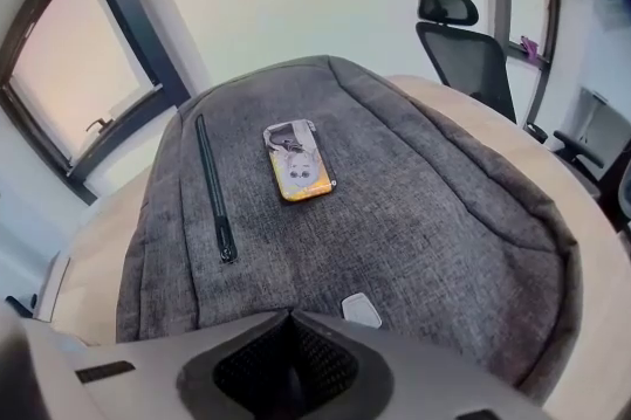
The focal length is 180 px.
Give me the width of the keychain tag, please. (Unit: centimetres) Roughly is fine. approximately 4 cm
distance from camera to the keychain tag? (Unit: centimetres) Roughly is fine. approximately 13 cm
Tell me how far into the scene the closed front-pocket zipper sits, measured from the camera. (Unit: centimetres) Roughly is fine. approximately 15 cm
